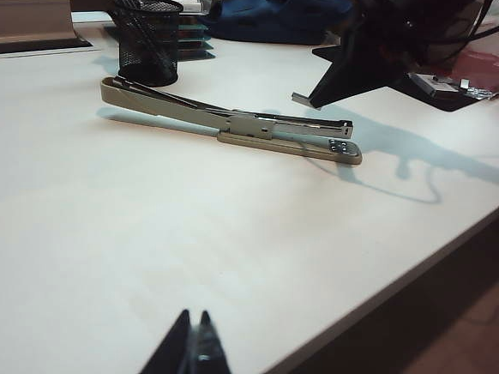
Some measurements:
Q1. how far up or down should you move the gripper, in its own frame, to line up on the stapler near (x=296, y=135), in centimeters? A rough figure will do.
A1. down by 10

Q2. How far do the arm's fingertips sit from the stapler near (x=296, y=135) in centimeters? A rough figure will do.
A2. 36

